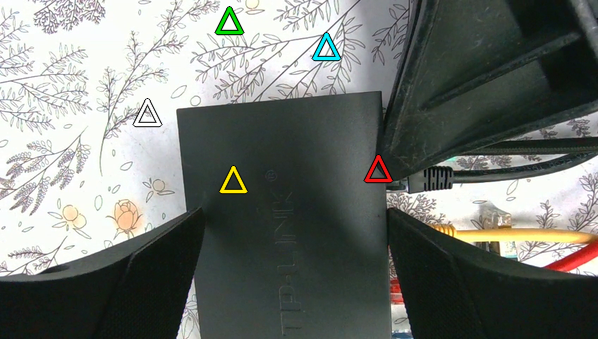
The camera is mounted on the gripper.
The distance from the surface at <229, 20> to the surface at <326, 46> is 2 inches.
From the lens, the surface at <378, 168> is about 5 inches away.
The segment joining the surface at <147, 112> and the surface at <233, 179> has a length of 3 inches.
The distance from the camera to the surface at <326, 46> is 6 inches.
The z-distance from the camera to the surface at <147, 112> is 7 inches.
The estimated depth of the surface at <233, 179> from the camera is 6 inches.
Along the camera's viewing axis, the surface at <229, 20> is 7 inches out.
